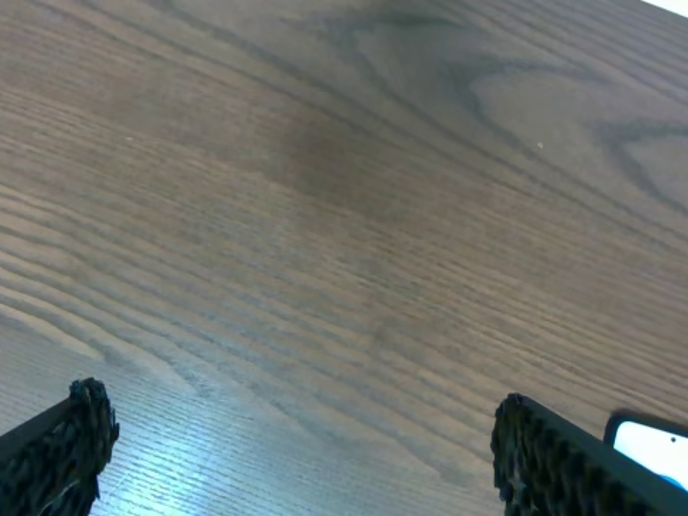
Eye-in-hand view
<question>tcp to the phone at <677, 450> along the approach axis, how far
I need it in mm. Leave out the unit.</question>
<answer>135</answer>
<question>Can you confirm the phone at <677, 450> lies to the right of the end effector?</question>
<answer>yep</answer>
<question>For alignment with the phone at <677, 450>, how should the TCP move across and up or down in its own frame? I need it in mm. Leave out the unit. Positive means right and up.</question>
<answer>233, -161</answer>
